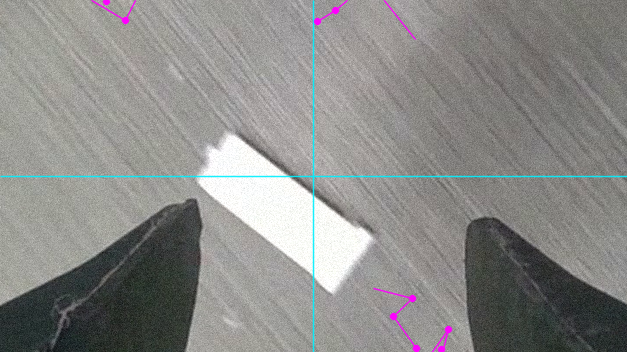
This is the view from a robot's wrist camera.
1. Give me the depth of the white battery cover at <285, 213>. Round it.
27 cm
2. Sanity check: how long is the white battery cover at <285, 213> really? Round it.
7 cm
